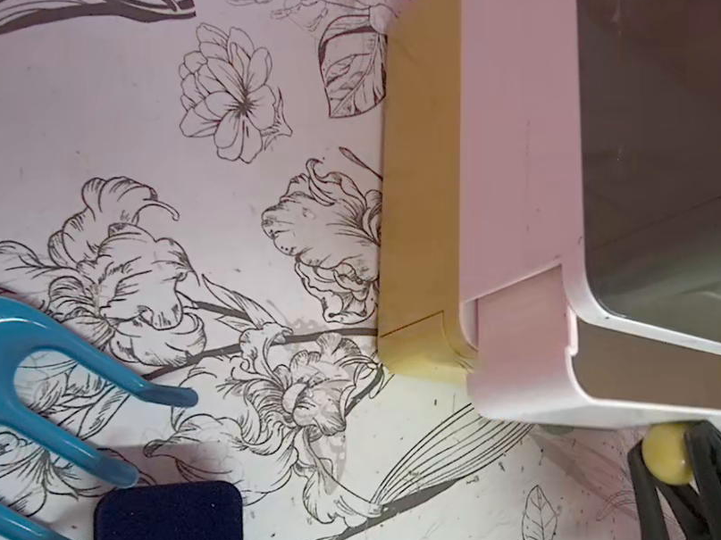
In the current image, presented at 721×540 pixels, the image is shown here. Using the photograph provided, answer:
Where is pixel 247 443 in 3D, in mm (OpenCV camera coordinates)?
(-51, 76, 280)

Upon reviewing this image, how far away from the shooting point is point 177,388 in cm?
26.8

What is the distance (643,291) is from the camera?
18.6 centimetres

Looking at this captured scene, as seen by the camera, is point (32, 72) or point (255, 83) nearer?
point (32, 72)

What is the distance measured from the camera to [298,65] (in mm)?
347

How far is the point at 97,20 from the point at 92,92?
33 mm

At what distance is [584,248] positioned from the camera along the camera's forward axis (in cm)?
20.5

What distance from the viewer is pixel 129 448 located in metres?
0.259

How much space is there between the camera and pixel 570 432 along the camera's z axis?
14.52 inches

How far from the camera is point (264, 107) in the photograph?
33.1 centimetres

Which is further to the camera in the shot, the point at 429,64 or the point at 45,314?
the point at 429,64

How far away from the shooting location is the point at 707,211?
170 mm

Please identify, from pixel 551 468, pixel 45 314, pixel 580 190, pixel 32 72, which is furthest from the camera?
pixel 551 468

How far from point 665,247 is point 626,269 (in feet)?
0.046

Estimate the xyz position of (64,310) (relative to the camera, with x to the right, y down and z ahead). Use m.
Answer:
(-0.119, 0.018, 0.263)

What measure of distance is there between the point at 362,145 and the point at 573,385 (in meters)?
0.195

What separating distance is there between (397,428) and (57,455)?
0.508 feet

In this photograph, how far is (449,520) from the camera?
31.4 cm

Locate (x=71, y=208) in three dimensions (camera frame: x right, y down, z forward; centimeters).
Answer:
(-11.9, -2.2, 27.6)

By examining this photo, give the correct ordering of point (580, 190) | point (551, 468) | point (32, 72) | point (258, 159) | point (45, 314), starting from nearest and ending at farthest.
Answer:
point (580, 190) → point (45, 314) → point (32, 72) → point (258, 159) → point (551, 468)

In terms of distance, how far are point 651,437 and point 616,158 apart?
0.416 ft

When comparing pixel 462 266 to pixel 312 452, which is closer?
pixel 462 266

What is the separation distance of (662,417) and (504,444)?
118mm
